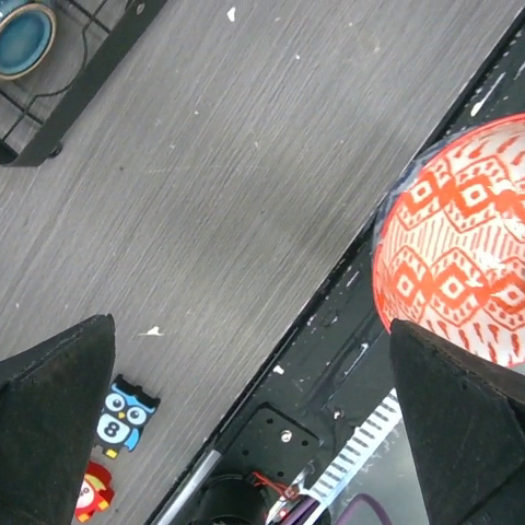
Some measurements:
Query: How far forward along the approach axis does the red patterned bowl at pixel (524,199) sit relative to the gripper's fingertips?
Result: 88mm
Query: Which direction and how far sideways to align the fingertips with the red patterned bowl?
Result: Right 131mm
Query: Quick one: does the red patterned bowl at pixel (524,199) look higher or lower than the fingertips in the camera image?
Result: Higher
